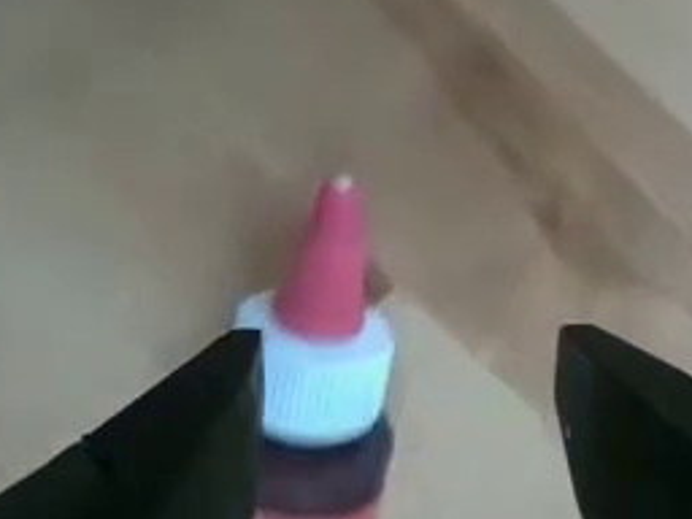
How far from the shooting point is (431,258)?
0.165m

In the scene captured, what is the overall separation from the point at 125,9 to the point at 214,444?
9.2 centimetres

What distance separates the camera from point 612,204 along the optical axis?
0.529 feet

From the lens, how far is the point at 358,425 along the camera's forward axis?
0.492 feet

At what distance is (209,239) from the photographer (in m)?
0.162

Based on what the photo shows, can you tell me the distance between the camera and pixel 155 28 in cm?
14.7

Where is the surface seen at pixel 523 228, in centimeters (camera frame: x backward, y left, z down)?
(-16.3, -3.3, -0.6)

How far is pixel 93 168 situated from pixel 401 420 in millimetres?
78

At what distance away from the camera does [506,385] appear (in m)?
0.177

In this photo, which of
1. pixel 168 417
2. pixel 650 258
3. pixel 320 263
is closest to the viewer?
pixel 168 417

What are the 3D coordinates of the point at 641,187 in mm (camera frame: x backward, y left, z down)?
(-160, -54, -13)

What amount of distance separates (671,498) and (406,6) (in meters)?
0.094

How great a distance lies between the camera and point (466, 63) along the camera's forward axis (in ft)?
0.492

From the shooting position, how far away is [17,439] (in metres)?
0.178

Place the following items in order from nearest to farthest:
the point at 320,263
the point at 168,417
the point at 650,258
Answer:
the point at 168,417
the point at 320,263
the point at 650,258

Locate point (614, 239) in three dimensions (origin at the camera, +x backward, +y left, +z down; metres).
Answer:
(-0.164, -0.050, -0.004)

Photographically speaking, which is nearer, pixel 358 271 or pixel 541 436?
pixel 358 271

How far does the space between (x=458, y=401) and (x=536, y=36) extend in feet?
0.240

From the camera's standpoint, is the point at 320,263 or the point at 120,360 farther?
the point at 120,360

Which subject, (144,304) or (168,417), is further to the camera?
(144,304)

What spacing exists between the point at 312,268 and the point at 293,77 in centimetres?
3.4

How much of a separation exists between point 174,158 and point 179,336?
35 millimetres

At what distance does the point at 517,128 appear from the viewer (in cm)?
15.5
